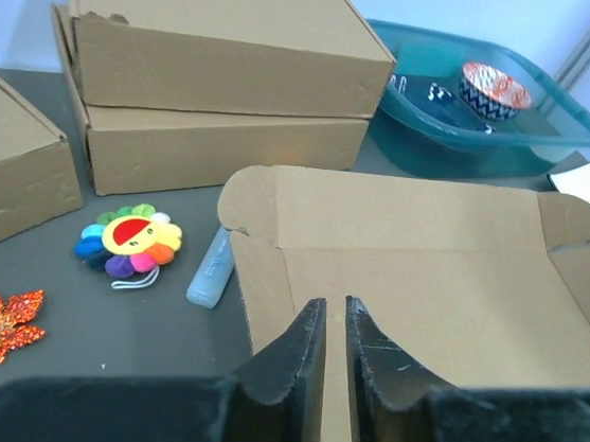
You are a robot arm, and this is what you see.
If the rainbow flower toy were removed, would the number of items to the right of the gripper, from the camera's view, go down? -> no
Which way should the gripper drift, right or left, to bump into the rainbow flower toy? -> left
